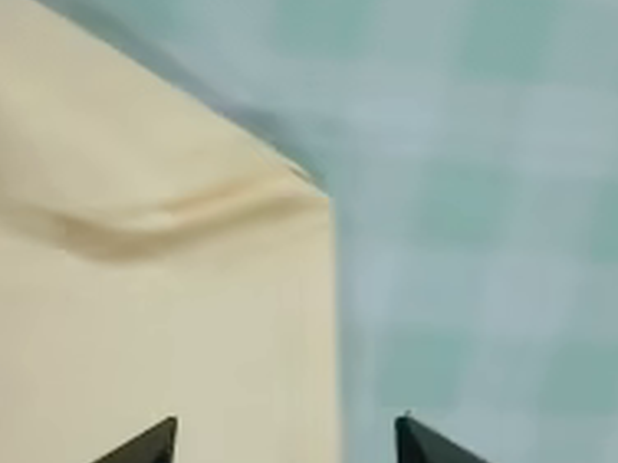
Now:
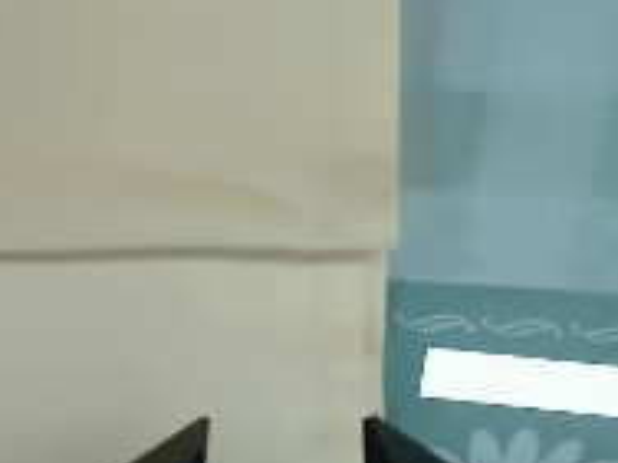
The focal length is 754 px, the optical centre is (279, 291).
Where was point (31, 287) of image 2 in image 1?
out of view
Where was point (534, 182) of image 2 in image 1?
[352, 389]
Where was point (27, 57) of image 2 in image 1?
out of view
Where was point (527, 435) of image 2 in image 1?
out of view
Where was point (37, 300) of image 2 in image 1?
out of view
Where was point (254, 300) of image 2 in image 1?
out of view
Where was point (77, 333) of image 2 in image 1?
out of view
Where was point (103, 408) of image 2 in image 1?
out of view
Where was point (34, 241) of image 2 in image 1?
out of view
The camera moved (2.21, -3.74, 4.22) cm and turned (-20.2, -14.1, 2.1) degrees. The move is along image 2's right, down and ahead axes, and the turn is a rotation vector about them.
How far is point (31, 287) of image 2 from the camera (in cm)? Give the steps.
Same point in image 1: out of view, so can't triangulate
Depth ≈ 32.8 cm
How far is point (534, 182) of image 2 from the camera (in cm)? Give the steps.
Same point in image 1: (352, 389)
Lens distortion: small
Without the rotation = (352, 389) rotated by (20.2, 14.1, -2.1) degrees = (552, 110)
Disparity in y = 110 − 182 = -72 px
Pixels from centre = 110 − 291 = -181 px
Depth = (focal length × move down − pixels from centre × move ahead) / disparity = (754 × (-3.74) − (-181) × 4.22) / (-72) = (-2819.96 − (-763.82)) / (-72) = -2056.14 / (-72) = 28.6 cm
